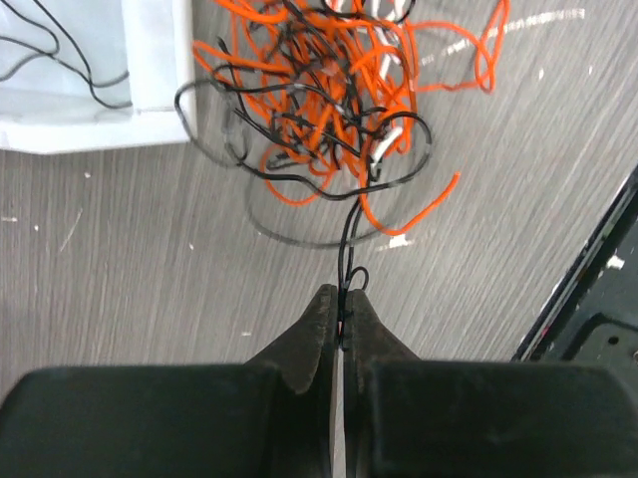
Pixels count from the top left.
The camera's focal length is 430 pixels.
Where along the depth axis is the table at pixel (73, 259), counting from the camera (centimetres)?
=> 29.0 centimetres.
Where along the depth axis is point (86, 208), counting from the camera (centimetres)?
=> 27.4 centimetres.
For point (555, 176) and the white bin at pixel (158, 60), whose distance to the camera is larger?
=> Point (555, 176).
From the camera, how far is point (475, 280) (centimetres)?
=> 25.5 centimetres.
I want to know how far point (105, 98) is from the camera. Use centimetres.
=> 23.5 centimetres.
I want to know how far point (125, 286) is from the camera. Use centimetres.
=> 29.3 centimetres.
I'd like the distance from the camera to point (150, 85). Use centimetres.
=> 19.5 centimetres.
